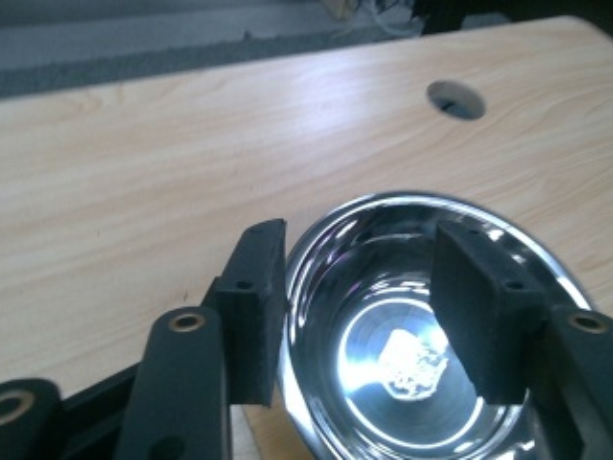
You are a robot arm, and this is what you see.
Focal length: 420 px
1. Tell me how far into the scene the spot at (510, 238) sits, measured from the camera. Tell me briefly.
Somewhere near 187 mm.
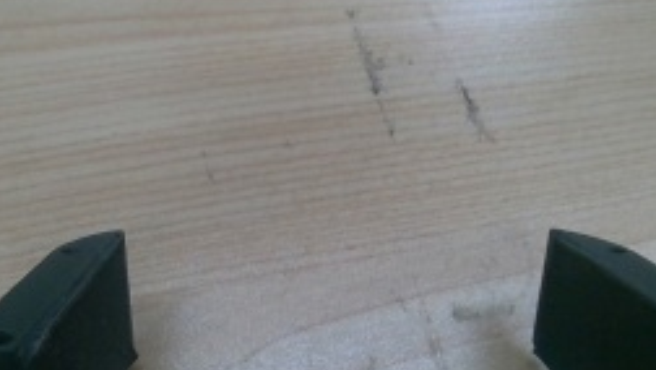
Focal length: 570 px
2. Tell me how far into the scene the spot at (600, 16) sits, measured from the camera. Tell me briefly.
Somewhere near 160 mm.
